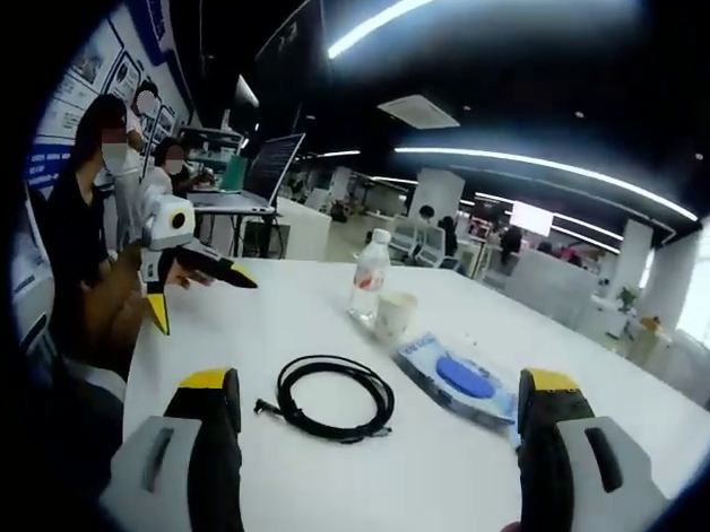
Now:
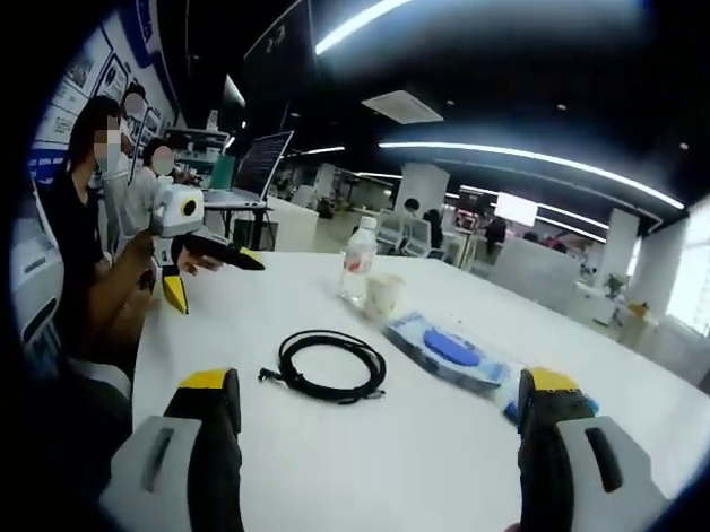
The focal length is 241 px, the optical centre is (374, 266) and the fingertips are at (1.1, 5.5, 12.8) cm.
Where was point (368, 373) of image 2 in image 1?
[374, 407]
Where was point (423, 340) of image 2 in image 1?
[436, 369]
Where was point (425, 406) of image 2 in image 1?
[434, 444]
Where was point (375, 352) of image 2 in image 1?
[383, 382]
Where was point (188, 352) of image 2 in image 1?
[181, 368]
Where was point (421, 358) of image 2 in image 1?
[432, 390]
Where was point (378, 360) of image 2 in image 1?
[385, 392]
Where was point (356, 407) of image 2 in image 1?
[361, 445]
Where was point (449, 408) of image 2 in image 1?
[459, 446]
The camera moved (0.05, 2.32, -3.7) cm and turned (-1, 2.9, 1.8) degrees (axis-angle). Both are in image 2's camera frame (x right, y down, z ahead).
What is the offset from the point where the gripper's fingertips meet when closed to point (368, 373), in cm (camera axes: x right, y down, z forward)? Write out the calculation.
In image 1: (374, 407)
Lens distortion: too large to triangulate
Estimated depth ≈ 29.3 cm
Right of the camera ≈ -0.7 cm
Down from the camera ≈ 14.0 cm
From the fingertips = (right, down, depth) - fingertips = (-0.7, 14.0, 29.3) - (1.1, 5.5, 12.8) = (-1.8, 8.5, 16.5) cm
Would the fingertips close on that exact spot? no
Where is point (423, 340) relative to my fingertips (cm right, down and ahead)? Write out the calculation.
In image 1: (436, 369)
Lens distortion: too large to triangulate
Estimated depth ≈ 37.7 cm
Right of the camera ≈ 8.1 cm
Down from the camera ≈ 12.1 cm
From the fingertips = (right, down, depth) - fingertips = (8.1, 12.1, 37.7) - (1.1, 5.5, 12.8) = (7.0, 6.6, 24.9) cm
Would the fingertips close on that exact spot? no
